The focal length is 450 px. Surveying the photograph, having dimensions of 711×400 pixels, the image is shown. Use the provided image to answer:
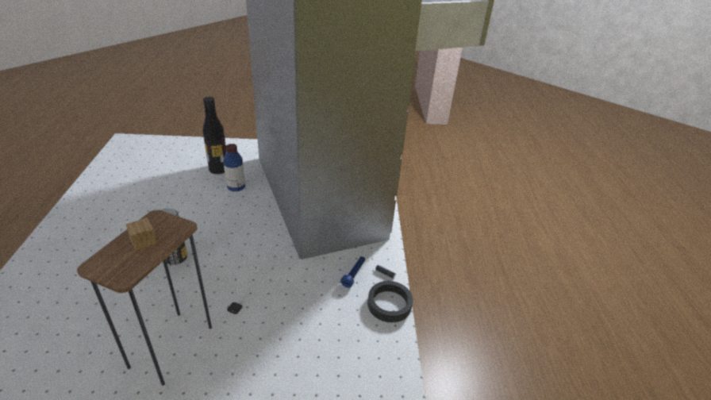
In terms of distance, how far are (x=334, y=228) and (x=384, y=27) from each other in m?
0.469

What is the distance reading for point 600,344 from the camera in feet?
5.637

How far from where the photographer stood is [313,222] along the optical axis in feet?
3.431

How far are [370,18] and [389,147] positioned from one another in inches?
11.17

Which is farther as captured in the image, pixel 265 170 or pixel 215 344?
pixel 265 170

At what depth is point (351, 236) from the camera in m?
1.119

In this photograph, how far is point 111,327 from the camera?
772 millimetres

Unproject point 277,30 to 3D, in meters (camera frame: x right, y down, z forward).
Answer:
(-0.154, -0.334, 0.897)

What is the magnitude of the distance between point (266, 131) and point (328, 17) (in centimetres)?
50.3

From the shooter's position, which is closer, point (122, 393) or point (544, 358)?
point (122, 393)

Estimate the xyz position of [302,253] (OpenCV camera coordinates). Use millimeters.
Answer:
(-127, 129, 1092)

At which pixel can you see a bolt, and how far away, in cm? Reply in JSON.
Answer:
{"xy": [349, 278], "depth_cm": 102.2}

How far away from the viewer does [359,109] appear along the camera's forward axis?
914mm

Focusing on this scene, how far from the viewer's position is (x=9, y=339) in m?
0.882

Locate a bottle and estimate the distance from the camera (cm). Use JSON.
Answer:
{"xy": [234, 169], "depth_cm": 126.2}

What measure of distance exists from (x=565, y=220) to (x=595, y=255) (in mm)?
263

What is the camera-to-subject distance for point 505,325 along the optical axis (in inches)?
69.47

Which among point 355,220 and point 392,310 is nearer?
point 392,310

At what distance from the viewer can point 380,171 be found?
103.1 cm

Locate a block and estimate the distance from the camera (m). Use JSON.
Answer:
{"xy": [141, 233], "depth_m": 0.707}
